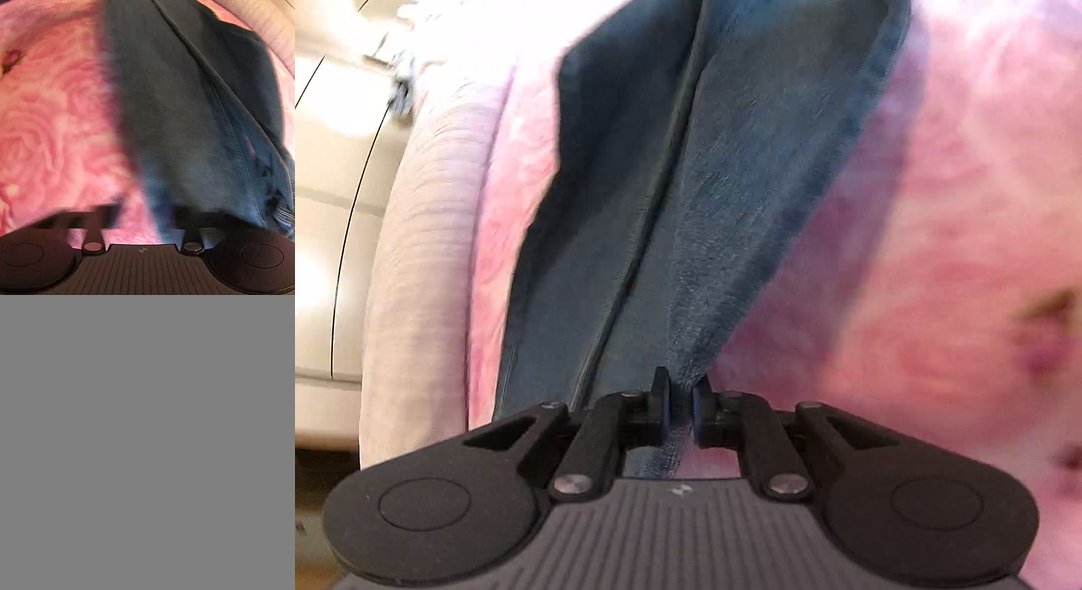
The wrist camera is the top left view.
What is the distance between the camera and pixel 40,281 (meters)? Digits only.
0.030
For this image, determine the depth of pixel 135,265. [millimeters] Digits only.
46
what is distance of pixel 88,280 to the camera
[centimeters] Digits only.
3.7
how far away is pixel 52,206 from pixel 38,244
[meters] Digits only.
0.120
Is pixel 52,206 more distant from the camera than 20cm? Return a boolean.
false
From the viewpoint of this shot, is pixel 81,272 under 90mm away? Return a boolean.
true
